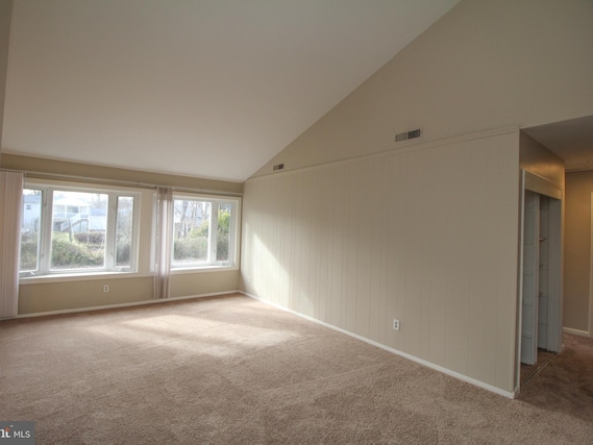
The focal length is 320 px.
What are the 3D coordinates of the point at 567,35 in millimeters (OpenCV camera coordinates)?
(2186, -1505, 2613)

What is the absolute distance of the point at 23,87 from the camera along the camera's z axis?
11.1 ft

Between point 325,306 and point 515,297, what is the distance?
96.3 inches

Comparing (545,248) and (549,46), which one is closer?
(549,46)

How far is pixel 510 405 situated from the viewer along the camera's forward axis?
2690 millimetres

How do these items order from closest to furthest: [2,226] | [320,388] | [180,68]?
[320,388] < [180,68] < [2,226]

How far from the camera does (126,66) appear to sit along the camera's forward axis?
11.0 feet

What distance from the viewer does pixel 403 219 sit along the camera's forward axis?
368 cm

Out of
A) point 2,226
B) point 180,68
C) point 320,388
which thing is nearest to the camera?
point 320,388

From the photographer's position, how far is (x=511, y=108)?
2909 millimetres

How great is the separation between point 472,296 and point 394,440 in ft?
5.12

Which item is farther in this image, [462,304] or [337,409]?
[462,304]

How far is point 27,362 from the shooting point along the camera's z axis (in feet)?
10.6

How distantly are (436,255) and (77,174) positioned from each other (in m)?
5.22

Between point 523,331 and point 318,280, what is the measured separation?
2.54 metres

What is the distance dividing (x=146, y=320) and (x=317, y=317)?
2.51m

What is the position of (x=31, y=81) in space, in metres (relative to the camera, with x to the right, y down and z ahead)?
(-2.73, -1.45, 3.33)

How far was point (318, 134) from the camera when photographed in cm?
495

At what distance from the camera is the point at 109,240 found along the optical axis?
5.44 meters

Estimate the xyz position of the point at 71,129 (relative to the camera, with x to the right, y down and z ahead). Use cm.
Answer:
(-292, -120, 419)

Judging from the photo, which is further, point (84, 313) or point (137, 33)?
point (84, 313)

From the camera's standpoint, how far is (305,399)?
8.87ft

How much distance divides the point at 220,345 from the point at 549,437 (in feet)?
10.2
